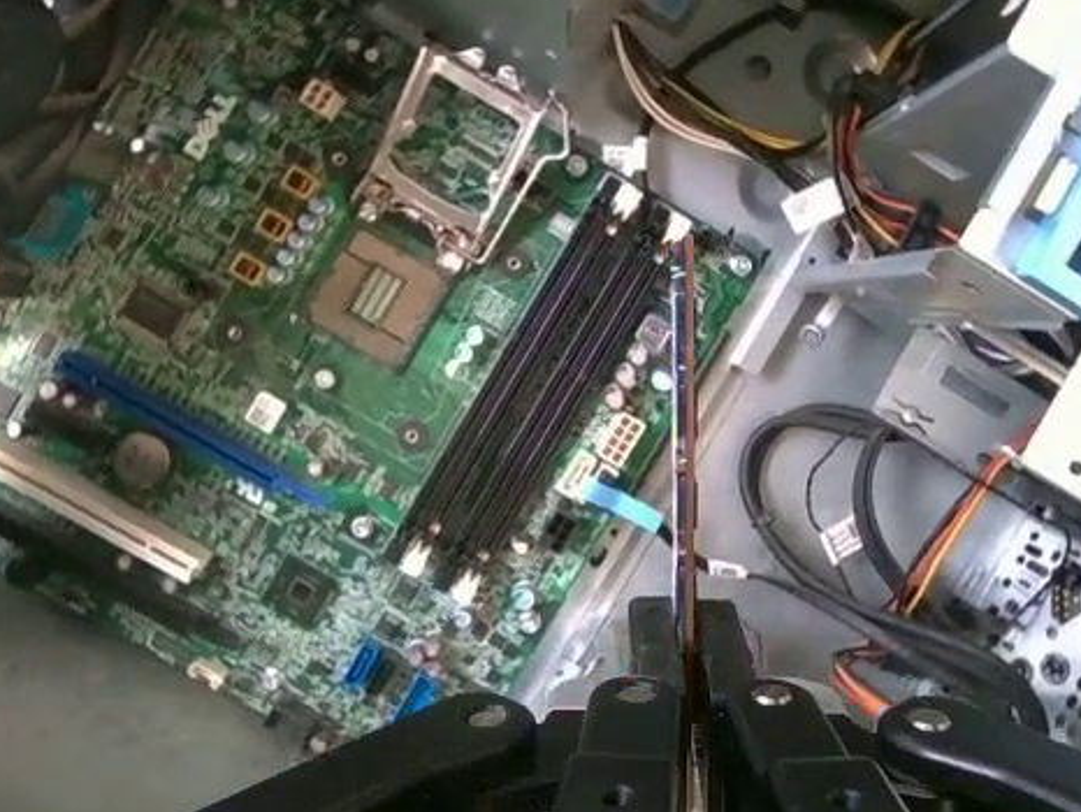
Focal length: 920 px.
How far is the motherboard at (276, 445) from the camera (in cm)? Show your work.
True size ≈ 24.6 cm
Endpoints: (160, 656), (485, 69)
Size in the image = √((485 - 160)² + (656 - 69)²) = 671 px
Distance from the camera = focal length × true size / size in the image = 920 × 24.6 / 671 = 33.7 cm
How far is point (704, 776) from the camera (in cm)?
12.8
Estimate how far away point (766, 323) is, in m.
0.35
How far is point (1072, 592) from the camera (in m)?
0.33
